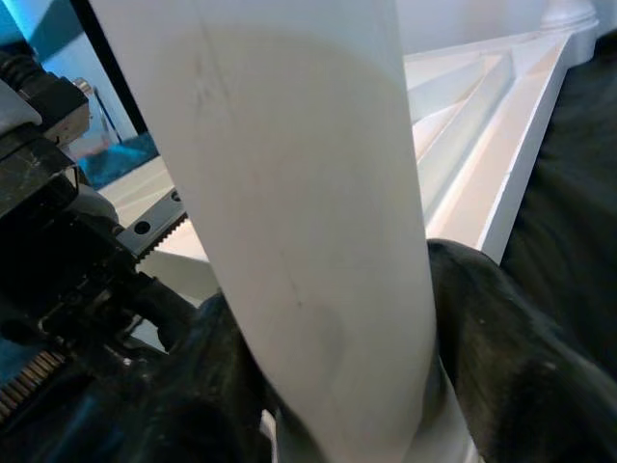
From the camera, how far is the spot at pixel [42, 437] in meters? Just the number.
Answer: 0.163
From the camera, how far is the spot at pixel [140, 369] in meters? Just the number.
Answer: 0.115
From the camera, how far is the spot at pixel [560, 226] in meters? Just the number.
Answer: 0.207
